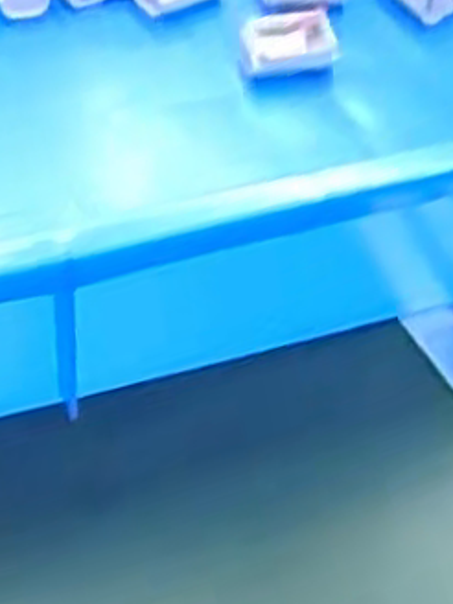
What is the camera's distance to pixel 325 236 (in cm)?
33.5

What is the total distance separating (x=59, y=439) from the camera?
381 millimetres

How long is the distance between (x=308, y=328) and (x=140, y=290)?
0.248ft

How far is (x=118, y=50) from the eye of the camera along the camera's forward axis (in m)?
0.49

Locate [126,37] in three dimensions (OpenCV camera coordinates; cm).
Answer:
(-4.1, -10.7, 48.9)

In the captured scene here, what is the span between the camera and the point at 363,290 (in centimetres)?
37.0

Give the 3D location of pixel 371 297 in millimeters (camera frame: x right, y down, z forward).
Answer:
(44, -1, 375)

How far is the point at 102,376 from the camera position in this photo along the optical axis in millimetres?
353

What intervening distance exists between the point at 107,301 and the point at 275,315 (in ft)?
0.21

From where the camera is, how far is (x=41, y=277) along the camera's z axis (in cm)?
29.8

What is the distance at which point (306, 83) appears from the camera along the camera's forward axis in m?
0.47

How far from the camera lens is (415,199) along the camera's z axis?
1.113 ft

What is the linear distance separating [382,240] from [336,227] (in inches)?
0.82

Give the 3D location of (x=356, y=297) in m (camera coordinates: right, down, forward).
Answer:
(0.039, -0.001, 0.371)

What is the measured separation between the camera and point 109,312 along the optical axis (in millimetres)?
323
